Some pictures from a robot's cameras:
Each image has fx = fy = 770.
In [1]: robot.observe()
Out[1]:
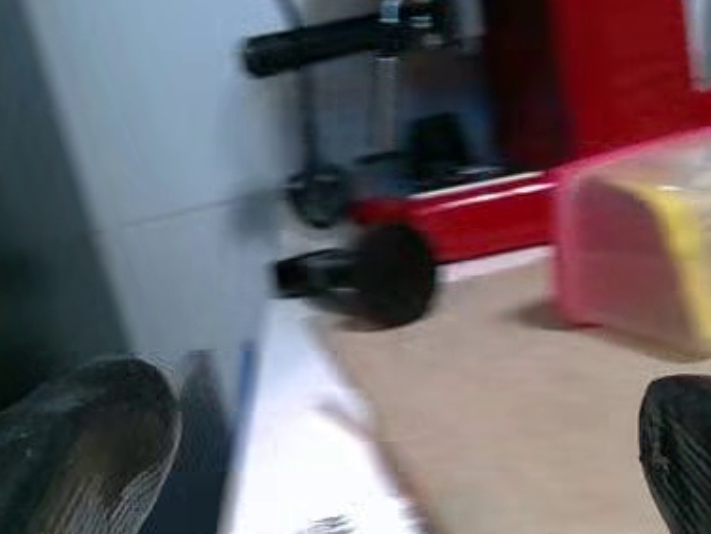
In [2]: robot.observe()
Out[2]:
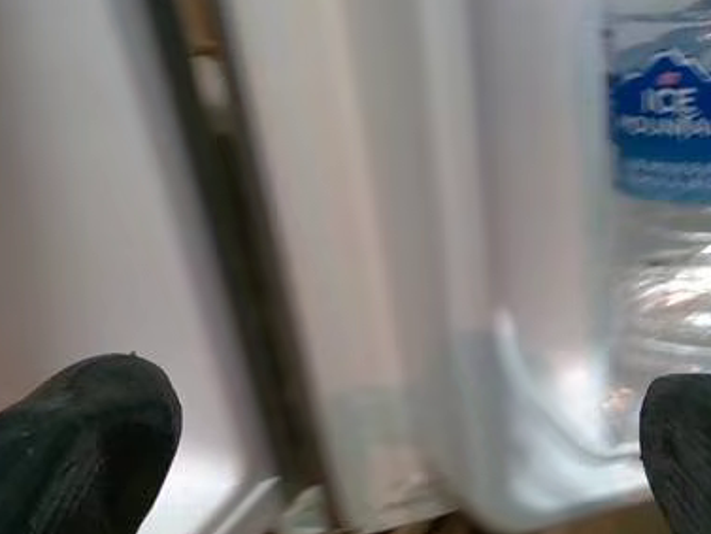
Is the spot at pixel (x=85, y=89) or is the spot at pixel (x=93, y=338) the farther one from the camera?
Of the spot at pixel (x=85, y=89) and the spot at pixel (x=93, y=338), the more remote from the camera is the spot at pixel (x=93, y=338).
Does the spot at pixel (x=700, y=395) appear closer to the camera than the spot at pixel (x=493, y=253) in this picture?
yes
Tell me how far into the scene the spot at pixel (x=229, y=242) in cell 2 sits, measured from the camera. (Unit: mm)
The camera sees the spot at pixel (x=229, y=242) in cell 2 at a depth of 298 mm.
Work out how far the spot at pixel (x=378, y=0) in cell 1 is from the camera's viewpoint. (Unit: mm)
The camera is separated from the spot at pixel (x=378, y=0) in cell 1 by 593 mm.
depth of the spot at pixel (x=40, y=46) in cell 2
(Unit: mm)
The spot at pixel (x=40, y=46) in cell 2 sits 284 mm from the camera.
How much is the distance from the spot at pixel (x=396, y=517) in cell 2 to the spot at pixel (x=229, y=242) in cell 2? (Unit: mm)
The spot at pixel (x=396, y=517) in cell 2 and the spot at pixel (x=229, y=242) in cell 2 are 135 mm apart.
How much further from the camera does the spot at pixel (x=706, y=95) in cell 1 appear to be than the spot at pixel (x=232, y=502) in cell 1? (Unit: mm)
The front-to-back separation from the spot at pixel (x=232, y=502) in cell 1 back to the spot at pixel (x=706, y=95) in cell 1 is 248 mm.
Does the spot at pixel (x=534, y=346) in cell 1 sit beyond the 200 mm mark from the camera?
yes
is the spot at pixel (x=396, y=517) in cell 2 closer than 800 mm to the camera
yes
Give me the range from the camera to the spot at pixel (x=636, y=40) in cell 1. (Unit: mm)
Along the camera's viewing axis, the spot at pixel (x=636, y=40) in cell 1 is 461 mm out.
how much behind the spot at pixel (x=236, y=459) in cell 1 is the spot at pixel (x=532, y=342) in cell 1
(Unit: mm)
Behind the spot at pixel (x=236, y=459) in cell 1, at a greater camera distance, sits the spot at pixel (x=532, y=342) in cell 1, by 42 mm.
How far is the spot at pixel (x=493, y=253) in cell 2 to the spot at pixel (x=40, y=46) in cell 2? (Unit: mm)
The Euclidean distance from the spot at pixel (x=493, y=253) in cell 2 to the spot at pixel (x=40, y=46) in cell 2 measures 183 mm.
